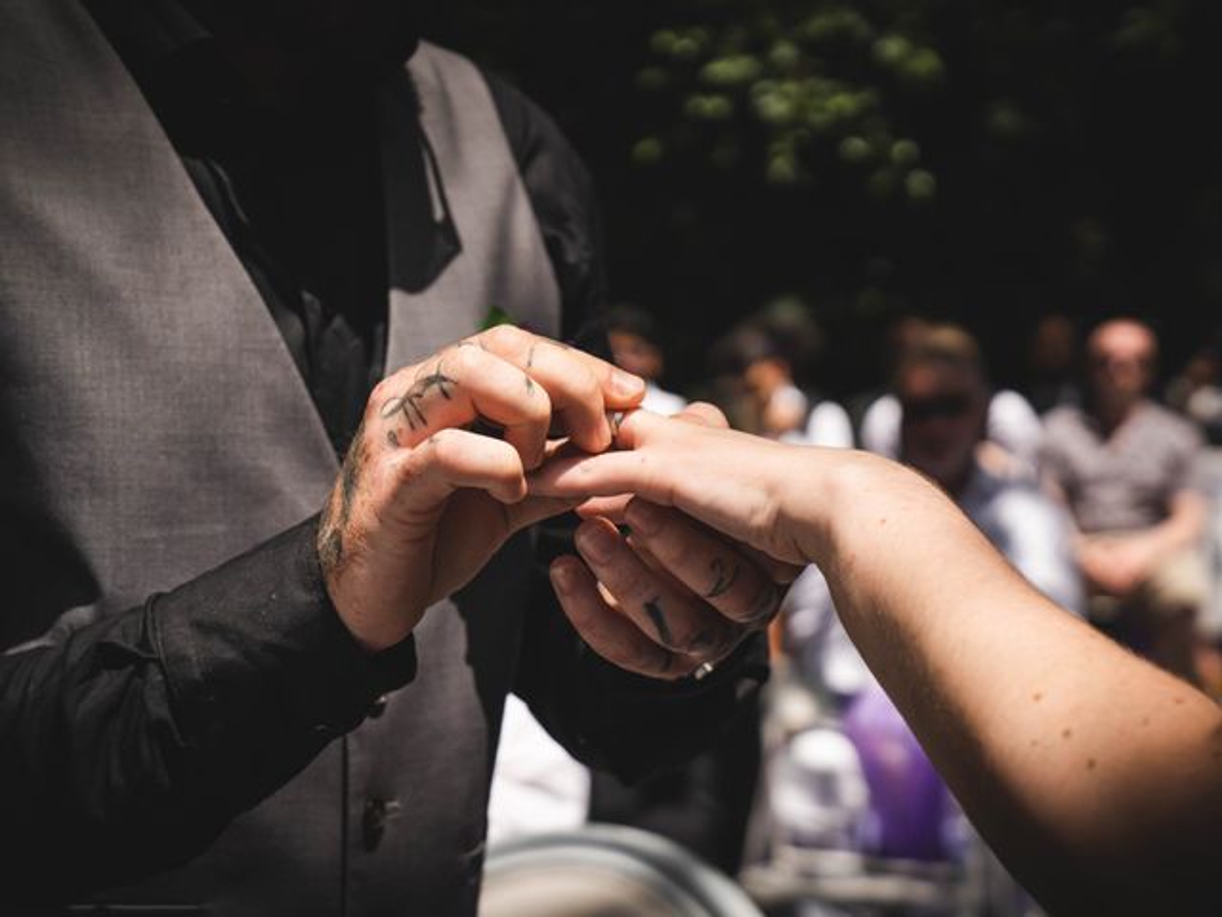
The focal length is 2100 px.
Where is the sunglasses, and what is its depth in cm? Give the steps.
Position in the image: (934, 407)
Edge pixels: (904, 411), (970, 404)
Apparent size = √((970 - 904)² + (411 - 404)²) = 66 px
Actual size ≈ 13.4 cm
Distance from the camera = focal length × actual size / apparent size = 2100 × 13.4 / 66 = 426.4 cm
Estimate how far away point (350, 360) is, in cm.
241.1
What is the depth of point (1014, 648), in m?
2.026
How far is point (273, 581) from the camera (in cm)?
221.9
